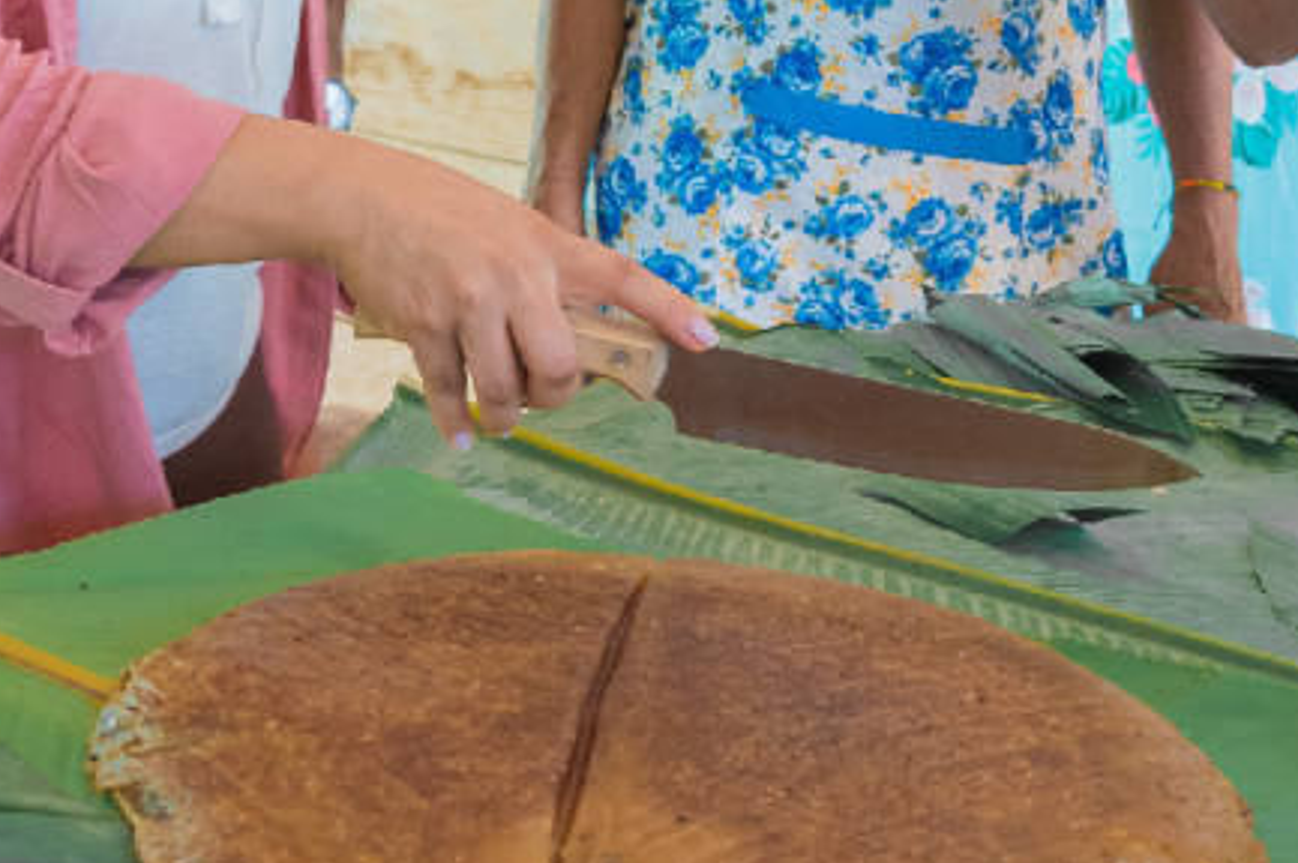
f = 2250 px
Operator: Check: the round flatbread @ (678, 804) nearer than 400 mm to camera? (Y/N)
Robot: N.
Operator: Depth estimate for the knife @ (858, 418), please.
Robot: 89.3 cm.
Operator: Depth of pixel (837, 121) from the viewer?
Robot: 133.5 cm.
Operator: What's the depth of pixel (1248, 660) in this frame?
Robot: 89.4 cm.
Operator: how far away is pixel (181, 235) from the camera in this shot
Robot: 85.7 cm.
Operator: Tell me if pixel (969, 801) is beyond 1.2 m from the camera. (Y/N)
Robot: N.
